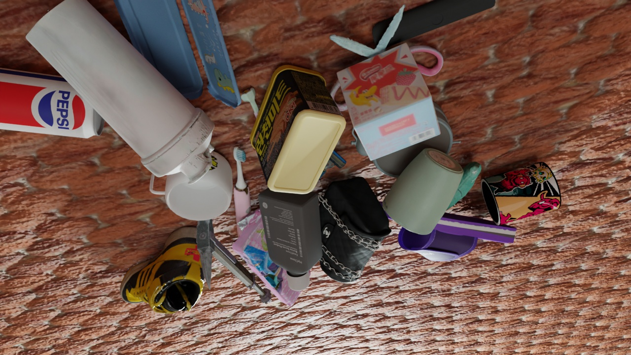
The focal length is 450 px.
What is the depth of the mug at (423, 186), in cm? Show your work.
Edge pixels: (447, 154), (400, 225)
Actual span across the view ≈ 12.4 cm
Span in the image = √((447 − 400)² + (225 − 154)²) = 85 px
Distance = focal length × actual span / span in the image = 450 × 12.4 / 85 = 65.6 cm
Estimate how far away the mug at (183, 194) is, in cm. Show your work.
Edge pixels: (150, 185), (233, 185)
Actual span across the view ≈ 12.0 cm
Span in the image = 233 − 150 = 83 px
Distance = focal length × actual span / span in the image = 450 × 12.0 / 83 = 65.1 cm
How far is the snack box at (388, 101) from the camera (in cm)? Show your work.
Edge pixels: (371, 56), (409, 146)
Actual span across the view ≈ 11.9 cm
Span in the image = √((409 − 371)² + (146 − 56)²) = 98 px
Distance = focal length × actual span / span in the image = 450 × 11.9 / 98 = 54.6 cm
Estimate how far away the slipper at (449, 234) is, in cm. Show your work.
Edge pixels: (398, 240), (516, 228)
Actual span across the view ≈ 20.5 cm
Span in the image = √((516 − 398)² + (240 − 228)²) = 119 px
Distance = focal length × actual span / span in the image = 450 × 20.5 / 119 = 77.5 cm
